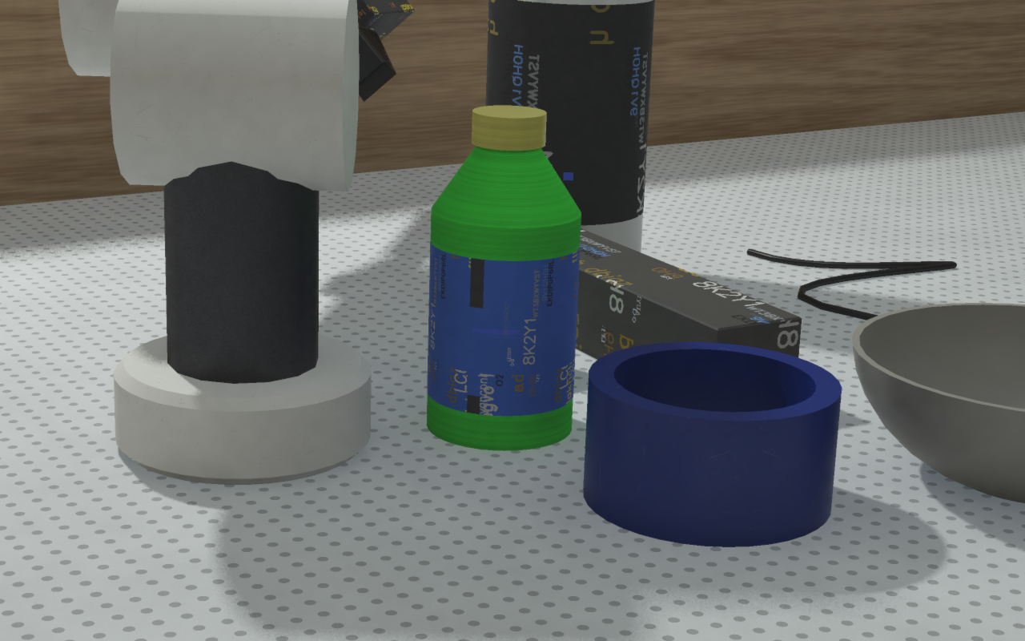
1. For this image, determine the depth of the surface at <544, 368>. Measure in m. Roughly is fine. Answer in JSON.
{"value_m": 0.74}
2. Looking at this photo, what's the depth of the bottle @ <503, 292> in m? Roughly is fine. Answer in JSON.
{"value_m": 0.72}
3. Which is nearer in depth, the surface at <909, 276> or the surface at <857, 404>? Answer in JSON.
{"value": "surface at <857, 404>"}
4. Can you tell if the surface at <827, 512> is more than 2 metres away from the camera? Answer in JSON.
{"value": false}
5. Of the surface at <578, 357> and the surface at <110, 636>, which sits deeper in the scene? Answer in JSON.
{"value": "surface at <578, 357>"}
